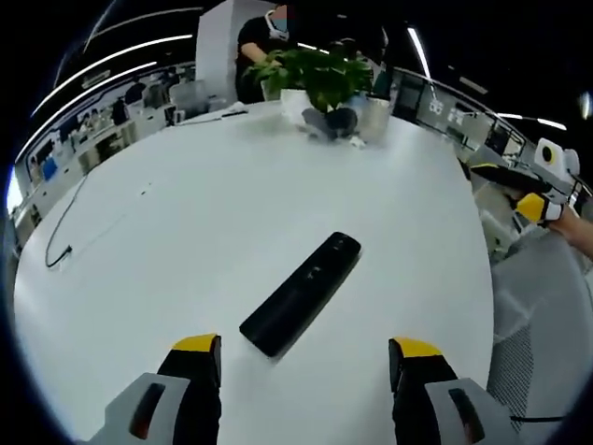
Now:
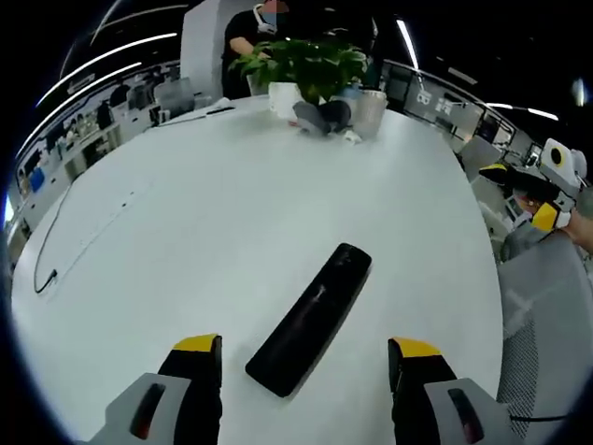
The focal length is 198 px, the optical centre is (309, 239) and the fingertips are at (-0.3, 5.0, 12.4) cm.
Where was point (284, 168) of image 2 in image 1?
[291, 169]
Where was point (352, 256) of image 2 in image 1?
[344, 243]
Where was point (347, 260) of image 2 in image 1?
[340, 245]
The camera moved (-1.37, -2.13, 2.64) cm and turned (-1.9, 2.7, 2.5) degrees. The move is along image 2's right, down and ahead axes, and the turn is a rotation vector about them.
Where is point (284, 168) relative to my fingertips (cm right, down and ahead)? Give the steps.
In image 1: (291, 169)
Lens distortion: small
Corrected for the turn = (291, 169) rotated by (1.9, -2.7, -2.5) degrees = (278, 162)
Shift in x = 278 - 284 = -6 px, too small to triangulate
Estimated depth ~ 31.3 cm
Right of the camera ~ -4.1 cm
Down from the camera ~ -11.8 cm
Offset = (right, down, depth) - fingertips = (-4.1, -11.8, 31.3) - (-0.3, 5.0, 12.4) = (-3.8, -16.8, 18.9) cm
Would the fingertips close on that exact spot? no
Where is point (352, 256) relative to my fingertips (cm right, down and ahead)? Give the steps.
In image 1: (344, 243)
Lens distortion: small
Corrected for the turn = (344, 243) rotated by (1.9, -2.7, -2.5) degrees = (334, 235)
Shift in y = 235 - 256 = -21 px
Pixels from centre = 235 - 239 = -4 px
Depth = (focal length * move down - pixels from centre * move ahead) / shift = (198 * (-2.13) - (-4) * 2.64) / (-21) = (-421.74 - (-10.56)) / (-21) = -411.18 / (-21) = 19.6 cm
Right of the camera = (x - centre x) * depth / focal length = (352 - 309) * 19.6 / 198 = 4.3 cm
Down from the camera = (y - centre y) * depth / focal length = (256 - 239) * 19.6 / 198 = 1.7 cm
Offset = (right, down, depth) - fingertips = (4.3, 1.7, 19.6) - (-0.3, 5.0, 12.4) = (4.6, -3.3, 7.2) cm
Would the fingertips close on that exact spot? no
